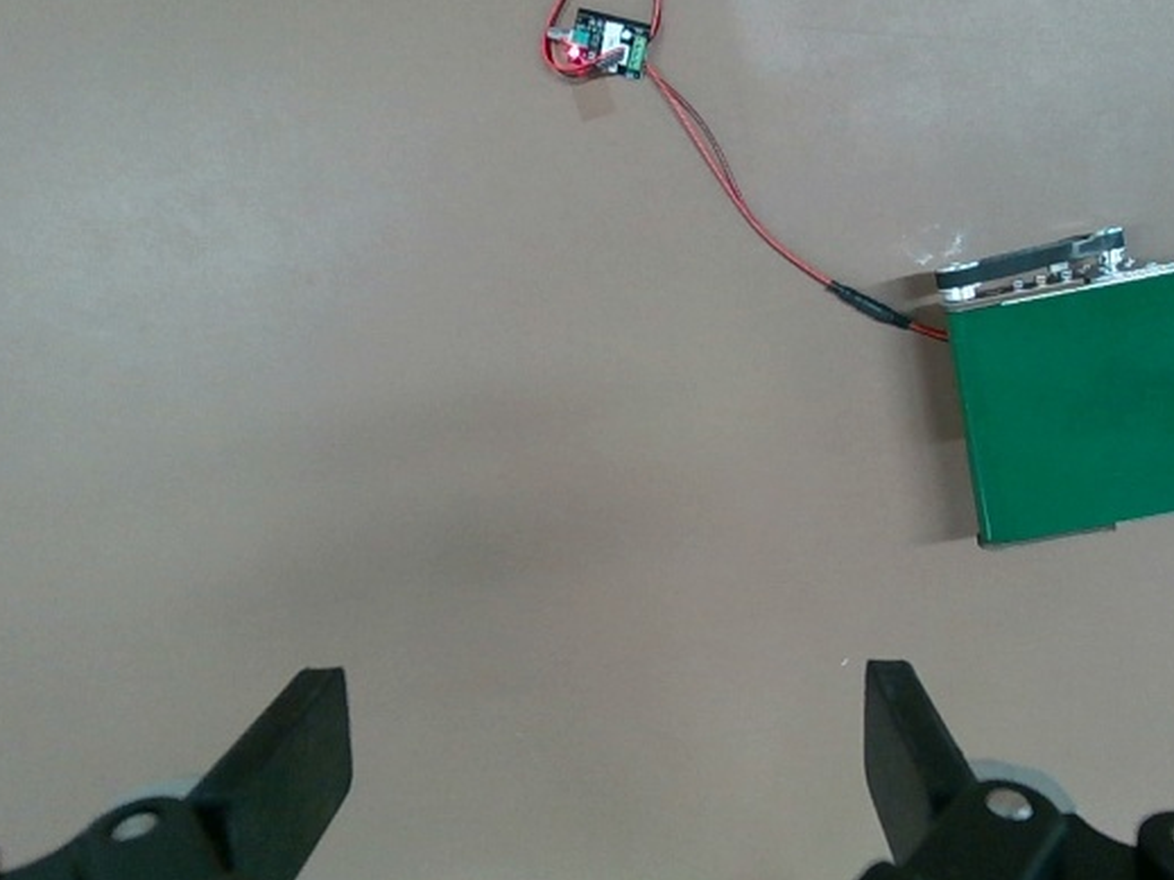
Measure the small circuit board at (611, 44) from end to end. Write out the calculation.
True size: about 5.0 cm
Edge pixels: (571, 34), (646, 53)
Size in pixels = sqrt((646 - 571)^2 + (53 - 34)^2) = 77 px
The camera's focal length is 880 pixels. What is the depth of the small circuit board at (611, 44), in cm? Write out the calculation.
Distance = focal length * true size / size in pixels = 880 * 5.0 / 77 = 57.1 cm
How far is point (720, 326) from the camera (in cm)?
60.1
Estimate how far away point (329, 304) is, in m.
0.615
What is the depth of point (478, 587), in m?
0.645
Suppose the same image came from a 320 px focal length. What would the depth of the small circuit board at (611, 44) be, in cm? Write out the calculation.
Distance = focal length * true size / size in pixels = 320 * 5.0 / 77 = 20.8 cm
